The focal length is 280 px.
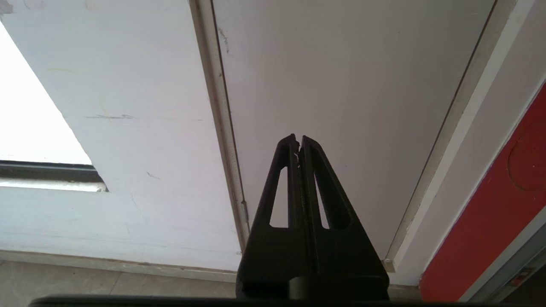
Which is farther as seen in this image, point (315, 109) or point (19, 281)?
point (19, 281)

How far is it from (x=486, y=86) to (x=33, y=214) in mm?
1428

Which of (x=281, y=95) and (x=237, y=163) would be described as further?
(x=237, y=163)

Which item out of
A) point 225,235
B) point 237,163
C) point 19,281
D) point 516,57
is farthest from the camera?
point 19,281

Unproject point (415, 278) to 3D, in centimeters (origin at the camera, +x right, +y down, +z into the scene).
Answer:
(52.7, 45.0, 101.7)

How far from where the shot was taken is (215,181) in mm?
770

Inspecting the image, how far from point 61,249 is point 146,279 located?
0.391 m

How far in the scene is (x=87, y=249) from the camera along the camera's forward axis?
1.146m

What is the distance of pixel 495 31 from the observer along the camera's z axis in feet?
1.524

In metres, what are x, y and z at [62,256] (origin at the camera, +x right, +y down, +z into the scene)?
(-0.926, 0.438, 1.211)

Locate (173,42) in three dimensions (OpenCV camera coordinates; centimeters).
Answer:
(-19.4, -22.3, 53.9)

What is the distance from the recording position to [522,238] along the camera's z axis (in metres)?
0.542

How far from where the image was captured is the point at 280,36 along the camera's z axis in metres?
0.524

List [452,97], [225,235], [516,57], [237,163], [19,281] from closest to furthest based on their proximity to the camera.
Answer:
1. [516,57]
2. [452,97]
3. [237,163]
4. [225,235]
5. [19,281]

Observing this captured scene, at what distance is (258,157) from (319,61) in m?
0.288

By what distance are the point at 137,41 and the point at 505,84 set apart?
688mm

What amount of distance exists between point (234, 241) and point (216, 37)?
0.662 m

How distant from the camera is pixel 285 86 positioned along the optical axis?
585mm

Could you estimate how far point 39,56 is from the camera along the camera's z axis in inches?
23.62

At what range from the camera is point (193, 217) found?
2.938ft

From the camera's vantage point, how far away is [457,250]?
74.7 centimetres

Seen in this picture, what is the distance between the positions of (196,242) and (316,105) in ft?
2.235

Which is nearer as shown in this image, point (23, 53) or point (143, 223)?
point (23, 53)
